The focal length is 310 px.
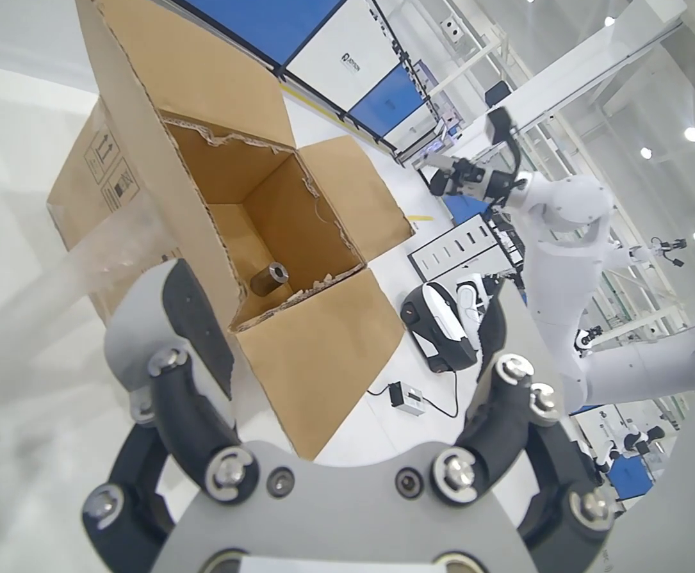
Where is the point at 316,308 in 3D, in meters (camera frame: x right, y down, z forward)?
(-0.034, 0.024, 0.341)

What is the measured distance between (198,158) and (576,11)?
24.120ft

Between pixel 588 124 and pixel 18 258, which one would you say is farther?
pixel 588 124

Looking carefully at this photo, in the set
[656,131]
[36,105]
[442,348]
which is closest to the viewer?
[36,105]

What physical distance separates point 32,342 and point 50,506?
138 millimetres

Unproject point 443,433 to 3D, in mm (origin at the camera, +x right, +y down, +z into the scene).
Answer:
(633, 969, 2058)

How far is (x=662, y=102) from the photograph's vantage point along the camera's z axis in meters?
4.57

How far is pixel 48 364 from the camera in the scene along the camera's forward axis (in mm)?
265

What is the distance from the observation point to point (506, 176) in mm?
489

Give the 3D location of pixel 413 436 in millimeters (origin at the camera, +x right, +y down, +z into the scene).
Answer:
(374, 851, 1772)

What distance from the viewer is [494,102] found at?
18.565 ft

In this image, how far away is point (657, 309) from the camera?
5483 millimetres

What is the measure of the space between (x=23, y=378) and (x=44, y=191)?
0.21 metres

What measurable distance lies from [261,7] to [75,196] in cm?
278.4

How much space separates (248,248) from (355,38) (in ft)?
10.86

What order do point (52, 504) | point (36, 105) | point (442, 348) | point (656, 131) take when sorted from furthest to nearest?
point (656, 131)
point (442, 348)
point (36, 105)
point (52, 504)

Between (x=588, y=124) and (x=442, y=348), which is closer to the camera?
(x=442, y=348)

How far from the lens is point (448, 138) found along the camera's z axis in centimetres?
591.0

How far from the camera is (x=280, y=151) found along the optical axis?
463 mm

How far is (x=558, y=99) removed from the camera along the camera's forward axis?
499.8 cm

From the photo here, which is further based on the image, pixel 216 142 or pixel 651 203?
pixel 651 203

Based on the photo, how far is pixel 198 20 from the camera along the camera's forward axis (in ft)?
6.57

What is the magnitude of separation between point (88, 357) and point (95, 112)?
0.743ft
